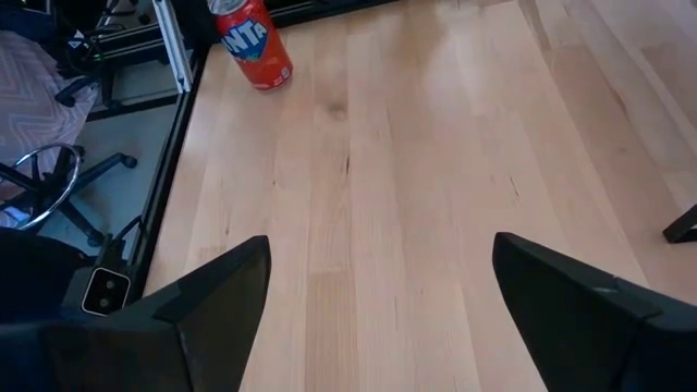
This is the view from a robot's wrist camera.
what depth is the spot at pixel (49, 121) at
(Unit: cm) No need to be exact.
About 183 centimeters.

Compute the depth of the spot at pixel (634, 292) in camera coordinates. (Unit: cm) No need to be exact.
It's about 7 centimeters away.

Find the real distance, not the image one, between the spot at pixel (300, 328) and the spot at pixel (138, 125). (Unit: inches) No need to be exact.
Around 73 inches.

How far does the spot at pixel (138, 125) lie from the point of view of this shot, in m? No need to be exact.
Roughly 1.80 meters.

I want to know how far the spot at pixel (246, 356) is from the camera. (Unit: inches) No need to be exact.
Its depth is about 4 inches.

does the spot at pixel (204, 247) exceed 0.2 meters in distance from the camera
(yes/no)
yes

